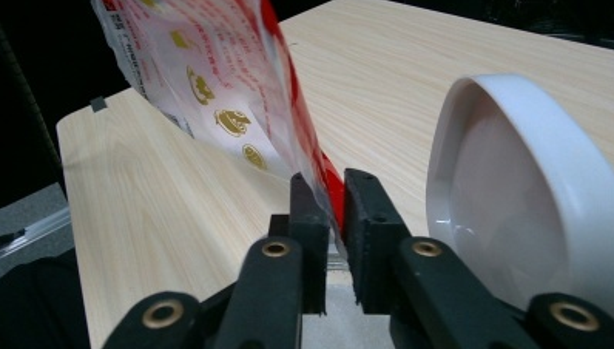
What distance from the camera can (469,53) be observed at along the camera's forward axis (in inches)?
17.38

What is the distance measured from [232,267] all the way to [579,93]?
1.268 ft

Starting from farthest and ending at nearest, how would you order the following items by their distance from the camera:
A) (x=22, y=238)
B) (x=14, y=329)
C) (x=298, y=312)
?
1. (x=22, y=238)
2. (x=14, y=329)
3. (x=298, y=312)

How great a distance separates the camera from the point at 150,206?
13.16 inches

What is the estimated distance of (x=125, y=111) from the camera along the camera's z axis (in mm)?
483

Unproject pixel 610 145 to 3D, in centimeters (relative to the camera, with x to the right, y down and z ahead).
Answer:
(26.4, -2.5, 29.4)

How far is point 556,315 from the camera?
5.5 cm

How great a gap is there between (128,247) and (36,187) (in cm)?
124.2

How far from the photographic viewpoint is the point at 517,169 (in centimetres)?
9.0

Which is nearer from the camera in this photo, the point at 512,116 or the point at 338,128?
the point at 512,116

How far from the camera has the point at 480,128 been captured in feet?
0.346

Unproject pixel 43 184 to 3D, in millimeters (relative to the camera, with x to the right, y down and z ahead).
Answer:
(-981, 37, 1220)

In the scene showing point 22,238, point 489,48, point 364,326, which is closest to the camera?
point 364,326

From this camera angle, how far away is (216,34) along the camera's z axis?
0.147 meters

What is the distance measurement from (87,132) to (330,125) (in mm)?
346

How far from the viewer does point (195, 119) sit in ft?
0.636

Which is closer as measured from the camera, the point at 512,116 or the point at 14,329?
the point at 512,116

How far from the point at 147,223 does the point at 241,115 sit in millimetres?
198

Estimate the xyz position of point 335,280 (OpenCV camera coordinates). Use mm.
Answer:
(21, 78, 246)

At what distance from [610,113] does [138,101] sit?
57.5cm

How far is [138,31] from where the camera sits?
0.165 m

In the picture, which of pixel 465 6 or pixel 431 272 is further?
pixel 465 6

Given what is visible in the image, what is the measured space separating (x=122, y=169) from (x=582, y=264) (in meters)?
0.420
